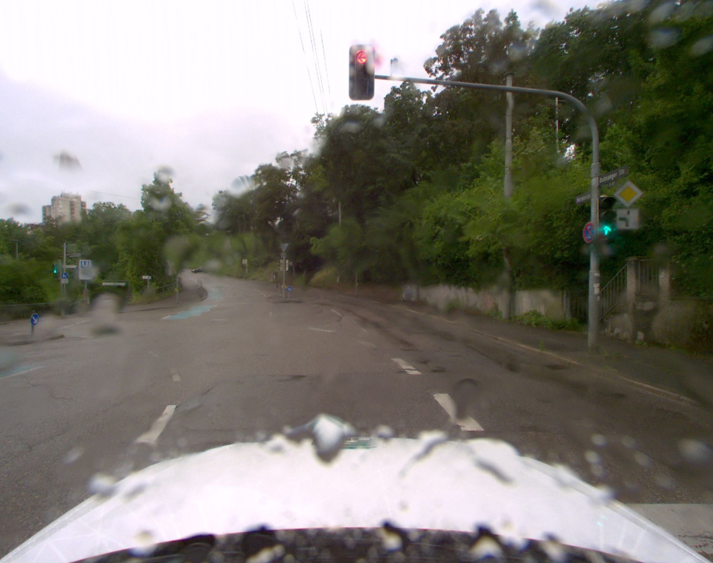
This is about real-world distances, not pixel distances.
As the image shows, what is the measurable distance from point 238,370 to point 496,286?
12.4 m

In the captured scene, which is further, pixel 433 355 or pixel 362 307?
pixel 362 307

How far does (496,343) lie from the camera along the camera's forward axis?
1053 centimetres

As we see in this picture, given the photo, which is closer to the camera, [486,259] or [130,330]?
[130,330]

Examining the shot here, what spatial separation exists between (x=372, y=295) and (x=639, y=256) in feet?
82.3

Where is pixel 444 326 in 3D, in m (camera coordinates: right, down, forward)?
(3.06, 1.60, 14.13)

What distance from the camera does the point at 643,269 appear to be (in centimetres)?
962

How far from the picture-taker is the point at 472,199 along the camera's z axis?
760 inches

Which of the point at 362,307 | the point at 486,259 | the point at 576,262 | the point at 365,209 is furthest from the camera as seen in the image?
the point at 365,209

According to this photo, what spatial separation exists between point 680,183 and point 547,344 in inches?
166

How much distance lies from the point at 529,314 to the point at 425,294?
11.6 metres

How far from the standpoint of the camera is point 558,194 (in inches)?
445

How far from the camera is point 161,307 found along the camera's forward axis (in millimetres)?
25914

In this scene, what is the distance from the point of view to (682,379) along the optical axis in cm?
627

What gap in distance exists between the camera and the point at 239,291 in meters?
40.4

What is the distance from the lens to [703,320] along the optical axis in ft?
26.3

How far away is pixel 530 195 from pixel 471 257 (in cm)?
519

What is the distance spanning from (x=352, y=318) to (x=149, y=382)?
1118 centimetres

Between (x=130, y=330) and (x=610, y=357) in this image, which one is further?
(x=130, y=330)

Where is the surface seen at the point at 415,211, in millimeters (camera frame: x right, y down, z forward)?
(3768, -4469, 25877)

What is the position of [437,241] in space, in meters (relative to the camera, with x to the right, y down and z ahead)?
(4.06, -2.01, 20.26)

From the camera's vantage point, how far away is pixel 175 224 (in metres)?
36.3

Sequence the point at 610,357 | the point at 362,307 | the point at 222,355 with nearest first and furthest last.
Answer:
the point at 610,357 → the point at 222,355 → the point at 362,307
